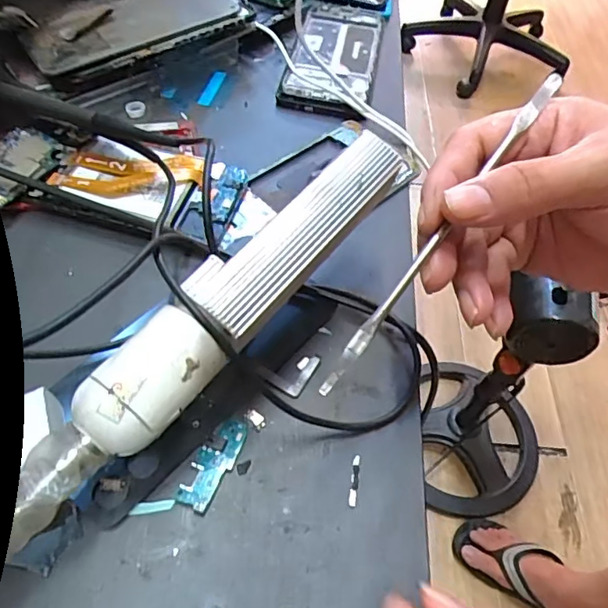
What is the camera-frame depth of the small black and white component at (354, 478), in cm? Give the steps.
Edge pixels: (357, 454), (351, 508)
True size across the view ≈ 2.5 cm
Apparent size = √((357 − 351)² + (508 − 454)²) = 54 px
Focal length ≈ 530 px
Depth = focal length × true size / apparent size = 530 × 2.5 / 54 = 24.5 cm
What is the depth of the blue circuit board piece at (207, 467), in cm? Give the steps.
Edge pixels: (240, 420), (186, 505)
True size across the view ≈ 4.7 cm
Apparent size = √((240 − 186)² + (505 − 420)²) = 101 px
Depth = focal length × true size / apparent size = 530 × 4.7 / 101 = 24.7 cm
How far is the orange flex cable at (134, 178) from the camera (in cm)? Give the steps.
Edge pixels: (49, 177), (201, 180)
True size across the view ≈ 9.5 cm
Apparent size = √((201 − 49)² + (180 − 177)²) = 152 px
Depth = focal length × true size / apparent size = 530 × 9.5 / 152 = 33.1 cm
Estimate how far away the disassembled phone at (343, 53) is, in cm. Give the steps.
Edge pixels: (338, 5), (318, 113)
True size across the view ≈ 9.5 cm
Apparent size = √((338 − 318)² + (113 − 5)²) = 110 px
Depth = focal length × true size / apparent size = 530 × 9.5 / 110 = 45.8 cm
